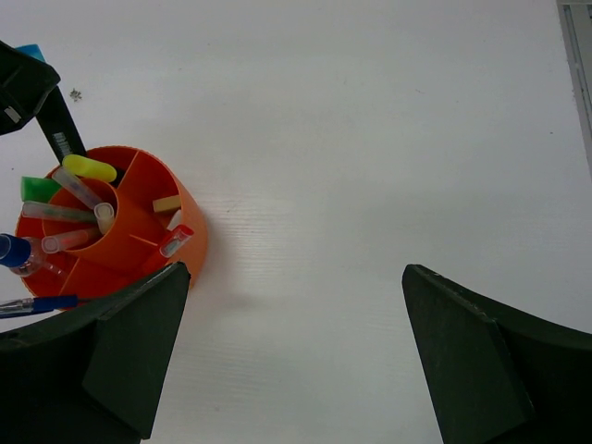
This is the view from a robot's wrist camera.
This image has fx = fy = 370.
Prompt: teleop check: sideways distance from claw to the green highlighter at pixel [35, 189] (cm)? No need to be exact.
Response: left: 22 centimetres

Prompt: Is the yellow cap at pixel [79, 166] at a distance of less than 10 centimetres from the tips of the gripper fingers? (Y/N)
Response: N

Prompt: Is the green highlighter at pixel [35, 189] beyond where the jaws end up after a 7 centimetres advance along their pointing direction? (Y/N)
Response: Y

